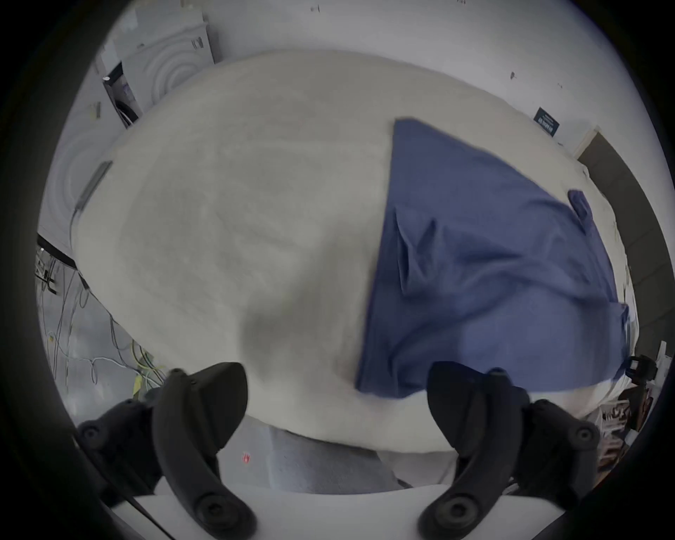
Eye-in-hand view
(1) Which of the two, pixel (365, 400) or pixel (405, 290), is further from the camera?
Solution: pixel (405, 290)
(2) Give me the range from the camera to pixel (184, 249).
Solution: 6.0in
(3) What's the range from the camera to pixel (411, 111)?
Solution: 9.7in
(4) Which is farther out, pixel (349, 381) or pixel (366, 188)?
Solution: pixel (366, 188)
(5) Let me know the depth of pixel (337, 214).
Solution: 6.5in
